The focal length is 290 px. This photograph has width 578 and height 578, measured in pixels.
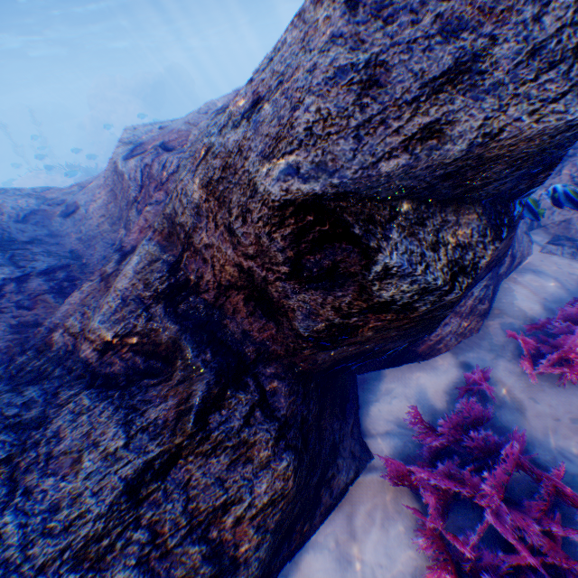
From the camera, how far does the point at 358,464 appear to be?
313 centimetres

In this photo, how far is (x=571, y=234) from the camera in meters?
4.91

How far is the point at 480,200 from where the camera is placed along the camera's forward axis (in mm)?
1834

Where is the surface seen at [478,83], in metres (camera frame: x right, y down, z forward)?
(0.89, -0.96, 1.36)

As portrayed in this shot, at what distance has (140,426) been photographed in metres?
1.88

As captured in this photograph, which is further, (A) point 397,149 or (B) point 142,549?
(B) point 142,549

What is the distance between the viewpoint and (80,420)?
6.45ft

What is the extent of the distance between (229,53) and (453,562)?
82.2 metres

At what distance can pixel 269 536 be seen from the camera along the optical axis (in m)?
1.94

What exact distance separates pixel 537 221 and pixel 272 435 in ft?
13.5

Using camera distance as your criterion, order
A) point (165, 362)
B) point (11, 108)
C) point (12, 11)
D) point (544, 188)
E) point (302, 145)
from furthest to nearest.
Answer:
point (11, 108) → point (12, 11) → point (544, 188) → point (165, 362) → point (302, 145)

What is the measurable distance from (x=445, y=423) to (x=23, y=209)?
7625 millimetres

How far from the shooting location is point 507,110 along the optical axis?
1323mm

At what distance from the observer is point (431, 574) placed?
2344 millimetres

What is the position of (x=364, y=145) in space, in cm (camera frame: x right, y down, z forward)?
(38, -71, 144)

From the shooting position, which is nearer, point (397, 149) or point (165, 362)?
point (397, 149)

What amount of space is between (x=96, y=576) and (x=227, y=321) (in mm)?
1619

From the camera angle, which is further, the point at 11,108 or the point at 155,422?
the point at 11,108

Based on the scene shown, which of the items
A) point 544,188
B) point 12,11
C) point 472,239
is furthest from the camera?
point 12,11

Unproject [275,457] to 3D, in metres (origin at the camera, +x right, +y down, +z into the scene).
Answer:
(-0.09, 1.16, 1.99)

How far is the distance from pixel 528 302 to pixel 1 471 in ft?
18.2

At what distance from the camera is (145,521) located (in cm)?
172

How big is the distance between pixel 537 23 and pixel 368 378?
3.51 m
